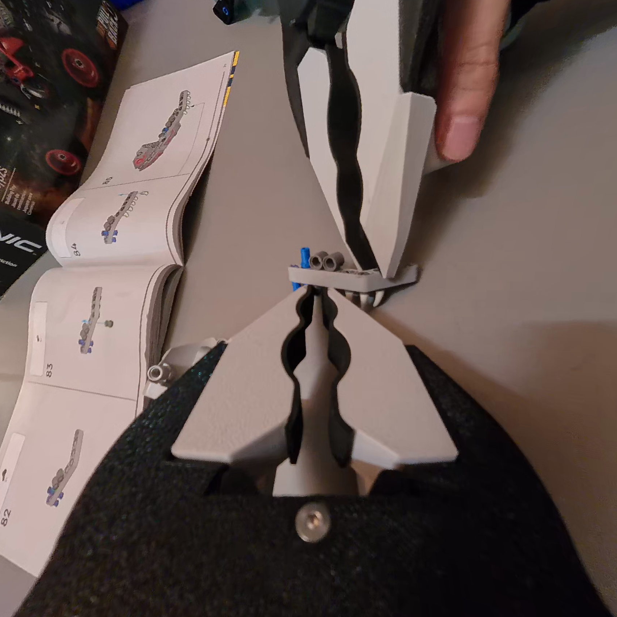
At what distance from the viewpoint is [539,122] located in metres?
0.146

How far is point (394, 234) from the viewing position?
11.8 centimetres

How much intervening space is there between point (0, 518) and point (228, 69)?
0.367 metres

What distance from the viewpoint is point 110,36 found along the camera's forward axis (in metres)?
0.322

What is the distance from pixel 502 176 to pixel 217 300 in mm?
169

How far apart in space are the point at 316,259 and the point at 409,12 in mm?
90

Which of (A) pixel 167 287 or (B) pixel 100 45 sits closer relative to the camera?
(A) pixel 167 287

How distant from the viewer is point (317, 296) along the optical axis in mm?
159

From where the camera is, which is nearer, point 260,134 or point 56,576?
point 56,576

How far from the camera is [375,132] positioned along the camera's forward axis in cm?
10.7

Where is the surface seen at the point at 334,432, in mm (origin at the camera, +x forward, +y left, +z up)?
(74, -7, -32)

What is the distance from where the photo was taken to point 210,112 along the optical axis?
24.4 cm

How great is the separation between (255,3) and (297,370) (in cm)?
31.8

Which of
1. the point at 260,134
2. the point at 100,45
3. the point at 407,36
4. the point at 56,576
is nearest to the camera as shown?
the point at 56,576

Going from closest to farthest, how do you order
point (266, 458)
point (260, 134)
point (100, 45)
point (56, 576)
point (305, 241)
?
1. point (56, 576)
2. point (266, 458)
3. point (305, 241)
4. point (260, 134)
5. point (100, 45)

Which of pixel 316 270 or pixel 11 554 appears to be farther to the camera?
pixel 11 554

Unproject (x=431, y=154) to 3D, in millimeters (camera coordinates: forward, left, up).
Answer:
(121, -51, 62)

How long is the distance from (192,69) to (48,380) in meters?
0.281

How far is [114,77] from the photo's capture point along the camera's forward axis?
0.321 meters

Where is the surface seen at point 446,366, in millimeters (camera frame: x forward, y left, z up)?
(128, -62, -26)

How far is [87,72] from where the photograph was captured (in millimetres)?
297

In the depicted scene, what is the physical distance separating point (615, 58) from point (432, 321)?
6.05 inches

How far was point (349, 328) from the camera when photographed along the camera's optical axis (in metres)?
0.103
